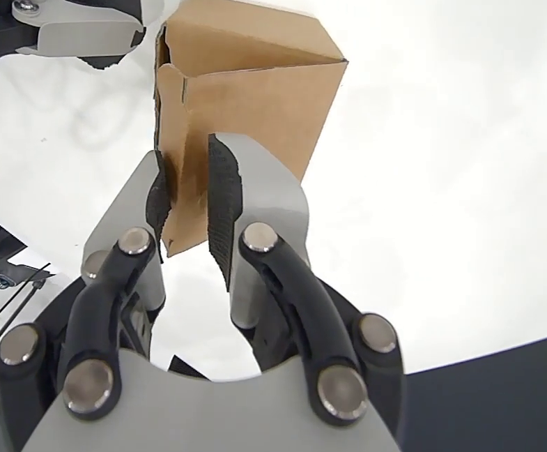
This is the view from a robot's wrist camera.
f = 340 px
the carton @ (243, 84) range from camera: 10 centimetres
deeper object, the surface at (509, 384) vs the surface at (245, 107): the surface at (509, 384)
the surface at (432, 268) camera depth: 35 centimetres
